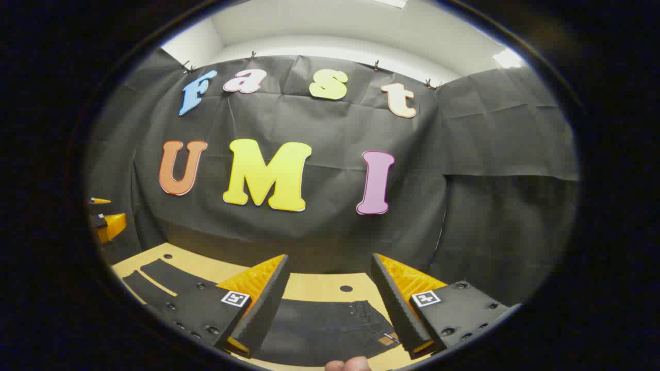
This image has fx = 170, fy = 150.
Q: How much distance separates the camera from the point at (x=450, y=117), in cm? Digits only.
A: 84.3
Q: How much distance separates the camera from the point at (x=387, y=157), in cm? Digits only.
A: 74.0
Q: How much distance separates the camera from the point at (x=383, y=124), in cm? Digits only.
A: 79.3
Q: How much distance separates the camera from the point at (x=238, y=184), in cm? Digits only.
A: 62.5
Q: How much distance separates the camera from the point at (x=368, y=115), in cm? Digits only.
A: 78.5
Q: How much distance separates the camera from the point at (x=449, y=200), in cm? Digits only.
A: 80.3
